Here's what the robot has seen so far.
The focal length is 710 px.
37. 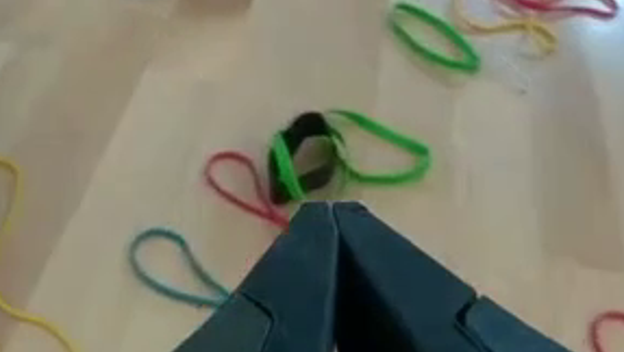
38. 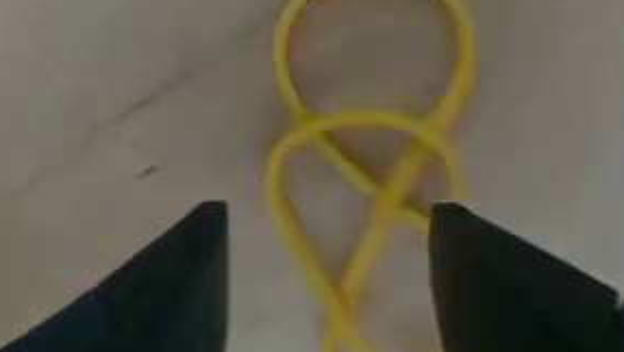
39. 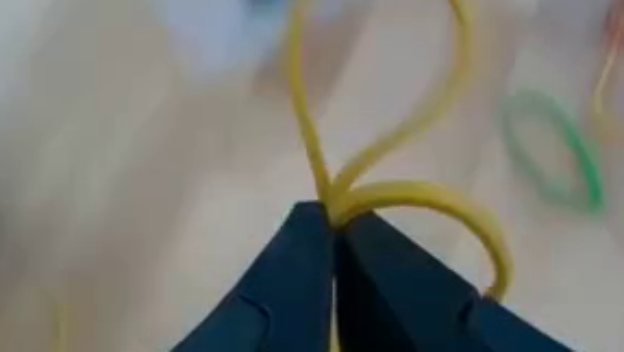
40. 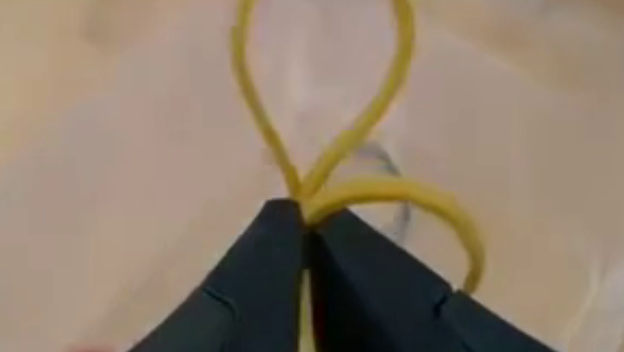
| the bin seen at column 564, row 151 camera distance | 24 cm |
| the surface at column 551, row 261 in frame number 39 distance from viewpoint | 39 cm |
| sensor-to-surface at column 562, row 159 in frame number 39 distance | 41 cm |
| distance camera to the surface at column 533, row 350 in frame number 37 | 7 cm |
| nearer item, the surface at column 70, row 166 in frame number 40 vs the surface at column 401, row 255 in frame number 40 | The surface at column 401, row 255 in frame number 40 |
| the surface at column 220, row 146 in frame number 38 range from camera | 12 cm |
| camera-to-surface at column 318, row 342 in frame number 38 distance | 13 cm |
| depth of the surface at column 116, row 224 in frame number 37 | 34 cm |
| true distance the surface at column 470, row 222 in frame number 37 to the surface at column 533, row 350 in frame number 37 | 33 cm |
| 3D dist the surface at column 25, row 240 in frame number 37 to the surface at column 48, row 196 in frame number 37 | 3 cm |
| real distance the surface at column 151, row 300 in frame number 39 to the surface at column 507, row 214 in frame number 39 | 20 cm |
